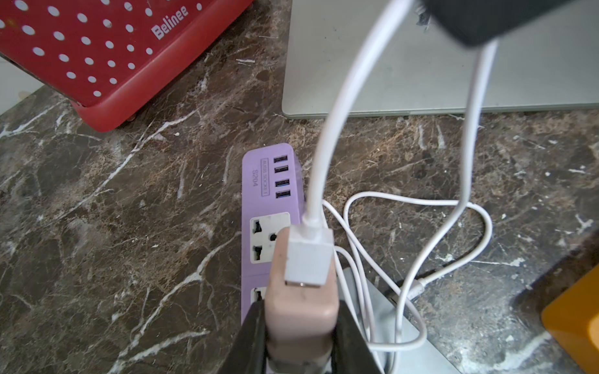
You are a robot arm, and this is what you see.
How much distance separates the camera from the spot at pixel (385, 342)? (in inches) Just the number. 6.2
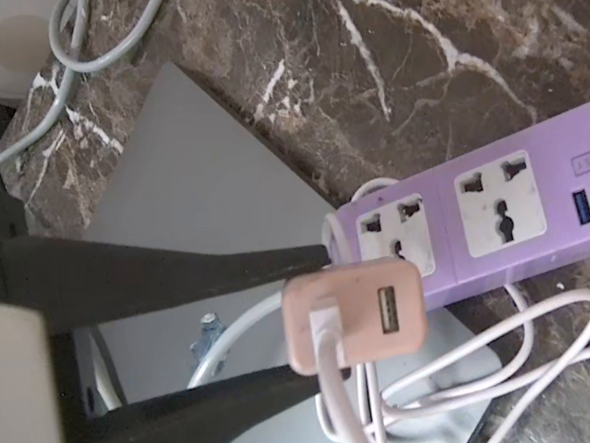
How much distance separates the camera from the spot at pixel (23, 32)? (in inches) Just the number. 24.7
